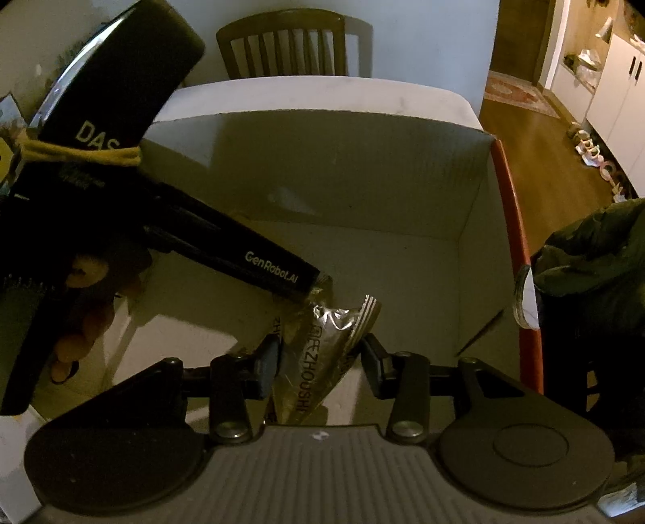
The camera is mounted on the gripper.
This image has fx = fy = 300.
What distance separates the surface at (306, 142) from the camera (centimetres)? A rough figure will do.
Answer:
19 cm from the camera.
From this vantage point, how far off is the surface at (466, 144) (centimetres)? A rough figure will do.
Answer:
I'd estimate 16 cm.
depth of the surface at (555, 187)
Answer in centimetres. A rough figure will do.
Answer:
Around 127 cm.
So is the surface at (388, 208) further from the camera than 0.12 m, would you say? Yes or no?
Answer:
Yes
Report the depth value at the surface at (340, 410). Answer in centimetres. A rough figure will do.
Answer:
It's 18 cm away.
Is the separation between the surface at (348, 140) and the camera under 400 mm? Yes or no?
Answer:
Yes
